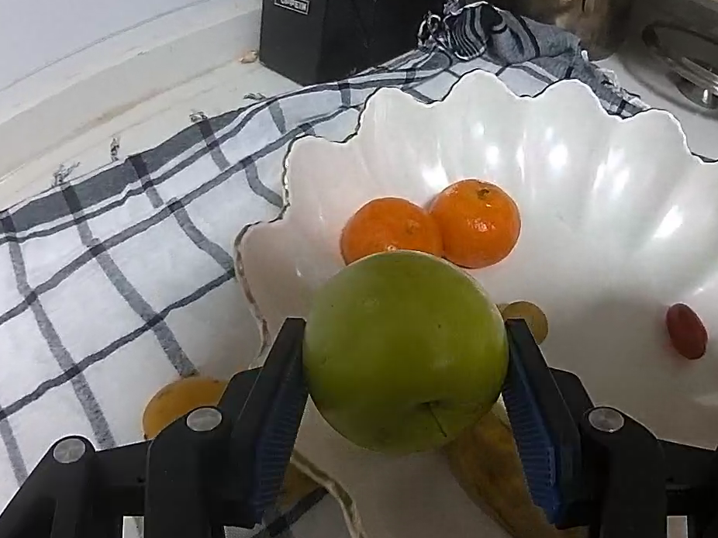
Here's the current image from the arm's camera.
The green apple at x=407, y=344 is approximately 4.5 cm in width.
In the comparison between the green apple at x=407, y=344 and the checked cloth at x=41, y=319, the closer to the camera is the green apple.
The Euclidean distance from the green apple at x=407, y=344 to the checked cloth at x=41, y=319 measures 23.4 cm.
